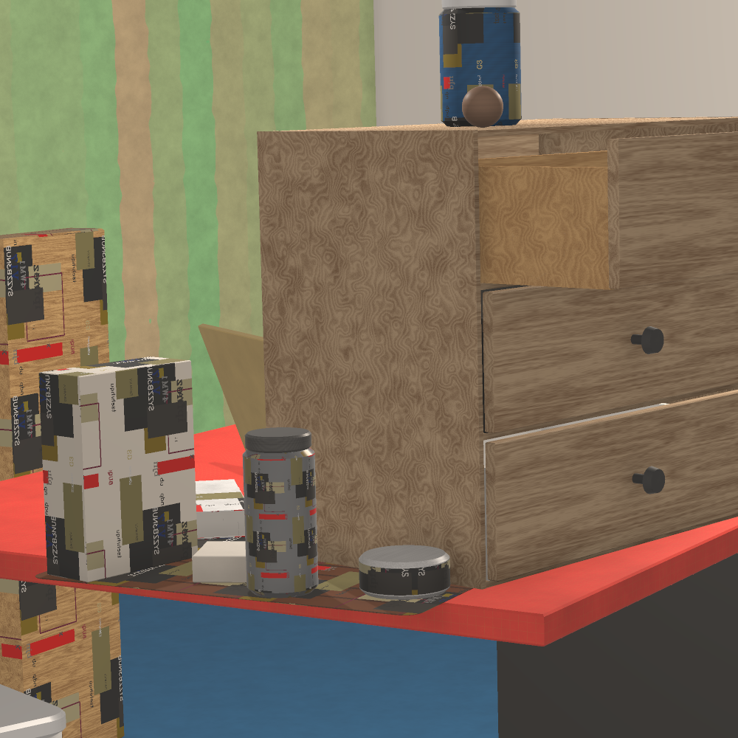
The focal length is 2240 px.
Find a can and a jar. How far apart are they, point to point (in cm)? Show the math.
Can: at (404, 572), depth ≈ 204.2 cm
Jar: at (480, 56), depth ≈ 220.3 cm
Difference in the image plane ≈ 50.0 cm
Depth difference = 220.3 - 204.2 = 16.1 cm
Total distance = √(difference in the image plane² + depth difference²) = √(50.0² + 16.1²) = 52.5 cm
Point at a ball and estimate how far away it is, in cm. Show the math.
Location: (482, 106)
Edges: (482, 85), (482, 127)
Apparent size = 127 - 85 = 42 px
Real size ≈ 3.9 cm
Distance = focal length · real size / apparent size = 2240 · 3.9 / 42 = 208.0 cm
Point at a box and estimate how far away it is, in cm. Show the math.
Location: (118, 467)
Edges: (114, 361), (123, 573)
Apparent size = √((123 - 114)² + (573 - 361)²) = 212 px
Real size ≈ 20.8 cm
Distance = focal length · real size / apparent size = 2240 · 20.8 / 212 = 219.8 cm
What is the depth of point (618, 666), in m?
3.74
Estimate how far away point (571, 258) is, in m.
1.98
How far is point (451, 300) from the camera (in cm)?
207.0
